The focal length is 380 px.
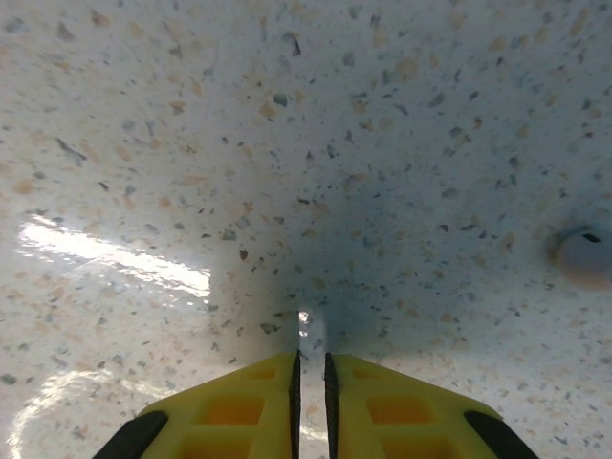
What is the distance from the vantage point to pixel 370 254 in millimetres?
89

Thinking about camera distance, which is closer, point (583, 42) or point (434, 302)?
point (583, 42)

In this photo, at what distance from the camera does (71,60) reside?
0.236 feet

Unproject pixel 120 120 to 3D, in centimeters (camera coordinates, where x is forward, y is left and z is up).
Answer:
(7.6, 3.8, 2.3)

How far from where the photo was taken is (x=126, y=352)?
3.79 inches

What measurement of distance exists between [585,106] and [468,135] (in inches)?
0.99

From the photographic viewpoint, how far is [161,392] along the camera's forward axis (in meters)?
0.10

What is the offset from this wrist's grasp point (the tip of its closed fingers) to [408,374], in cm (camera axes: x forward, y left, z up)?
(0.9, -2.6, -0.4)

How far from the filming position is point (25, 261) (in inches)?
3.40

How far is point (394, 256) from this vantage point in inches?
3.52

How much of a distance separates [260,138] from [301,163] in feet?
0.03

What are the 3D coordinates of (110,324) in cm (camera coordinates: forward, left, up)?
(9.3, 4.9, -2.3)

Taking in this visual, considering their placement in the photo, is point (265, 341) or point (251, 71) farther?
point (265, 341)

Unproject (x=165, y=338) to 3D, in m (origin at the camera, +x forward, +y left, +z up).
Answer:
(0.095, 0.036, -0.027)

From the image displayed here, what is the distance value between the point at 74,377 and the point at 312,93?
95 mm

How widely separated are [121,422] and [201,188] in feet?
0.24

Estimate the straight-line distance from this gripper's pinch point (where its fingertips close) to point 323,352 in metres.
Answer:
0.007

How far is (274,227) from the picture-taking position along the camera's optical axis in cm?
8.6

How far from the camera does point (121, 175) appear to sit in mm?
80

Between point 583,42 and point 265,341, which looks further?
point 265,341

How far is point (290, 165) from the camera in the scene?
0.08 m

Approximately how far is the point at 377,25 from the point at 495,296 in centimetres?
7.0

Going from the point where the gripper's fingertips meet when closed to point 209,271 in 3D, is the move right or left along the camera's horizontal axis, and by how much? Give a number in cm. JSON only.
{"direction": "left", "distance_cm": 2.5}

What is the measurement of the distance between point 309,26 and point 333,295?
0.194 feet

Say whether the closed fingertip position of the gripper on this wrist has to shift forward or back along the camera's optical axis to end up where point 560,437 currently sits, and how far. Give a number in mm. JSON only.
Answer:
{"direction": "forward", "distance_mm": 20}
